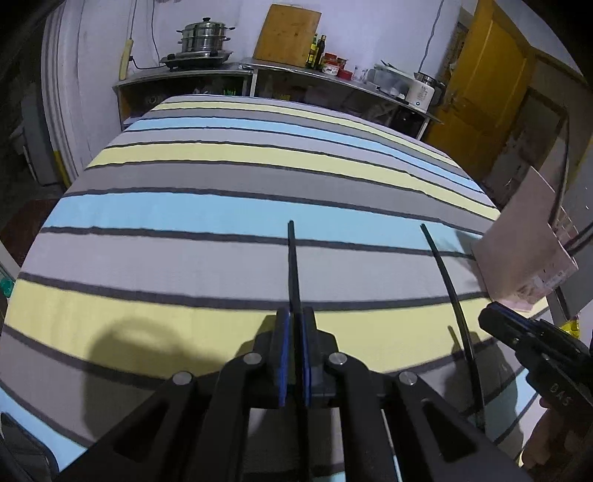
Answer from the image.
In the comparison between pixel (x=145, y=300) and pixel (x=404, y=101), the closer to the camera is pixel (x=145, y=300).
In this image, the depth of pixel (x=131, y=333) is roughly 10.0 cm.
The camera's distance to pixel (x=467, y=376) comes out to 12.0 cm.
Looking through the camera, pixel (x=389, y=396) is about 6.3 cm away.
